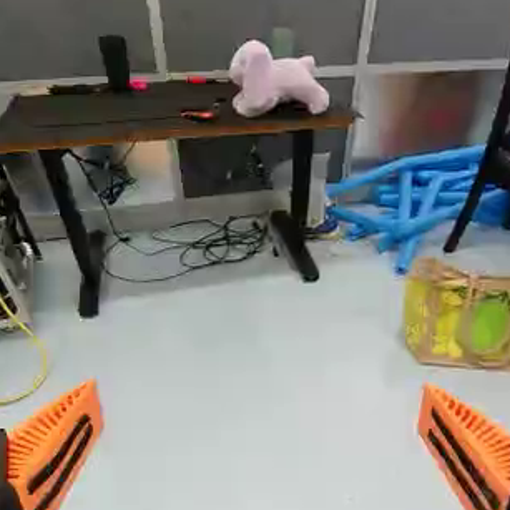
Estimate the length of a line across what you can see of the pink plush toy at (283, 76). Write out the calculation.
True size ≈ 25.6 cm
Edge pixels: (231, 79), (314, 75)
Size in the image = √((314 - 231)² + (79 - 75)²) = 83 px
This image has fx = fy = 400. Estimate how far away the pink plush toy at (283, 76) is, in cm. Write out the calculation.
Distance from the camera = focal length × true size / size in the image = 400 × 25.6 / 83 = 123.4 cm
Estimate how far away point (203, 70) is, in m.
1.58
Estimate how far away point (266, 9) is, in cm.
150.0
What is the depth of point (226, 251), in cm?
182.3
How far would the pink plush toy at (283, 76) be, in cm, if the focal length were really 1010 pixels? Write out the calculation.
Distance from the camera = focal length × true size / size in the image = 1010 × 25.6 / 83 = 311.5 cm
